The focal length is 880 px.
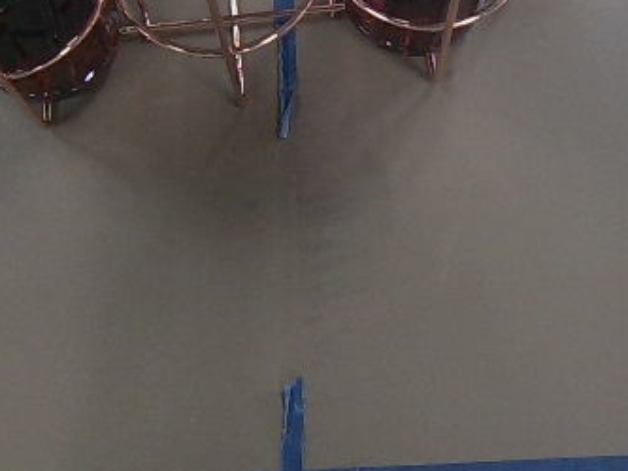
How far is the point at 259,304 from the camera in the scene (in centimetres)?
37.6

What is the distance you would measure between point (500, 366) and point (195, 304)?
0.131 metres

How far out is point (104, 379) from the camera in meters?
0.372

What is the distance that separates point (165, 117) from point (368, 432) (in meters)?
0.165

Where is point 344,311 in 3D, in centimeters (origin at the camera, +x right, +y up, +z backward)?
(1.3, -3.2, -37.3)

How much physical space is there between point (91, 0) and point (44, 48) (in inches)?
1.07

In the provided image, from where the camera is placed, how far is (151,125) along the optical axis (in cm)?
39.8

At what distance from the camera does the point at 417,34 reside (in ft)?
1.217

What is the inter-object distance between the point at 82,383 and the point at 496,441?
171 mm

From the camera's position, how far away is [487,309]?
1.216 feet

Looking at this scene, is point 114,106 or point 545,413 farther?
point 114,106

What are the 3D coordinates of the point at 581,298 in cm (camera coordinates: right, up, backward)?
(11.3, -2.7, -36.9)

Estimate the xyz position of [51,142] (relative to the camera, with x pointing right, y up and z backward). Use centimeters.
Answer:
(-11.8, 4.2, -39.9)

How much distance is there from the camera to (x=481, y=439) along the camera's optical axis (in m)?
0.358

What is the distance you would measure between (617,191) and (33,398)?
10.35 inches

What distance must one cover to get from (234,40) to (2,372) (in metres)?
0.175

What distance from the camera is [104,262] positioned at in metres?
0.384

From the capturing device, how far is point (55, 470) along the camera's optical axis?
36.5cm

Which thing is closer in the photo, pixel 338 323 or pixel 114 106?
pixel 338 323

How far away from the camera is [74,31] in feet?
1.150
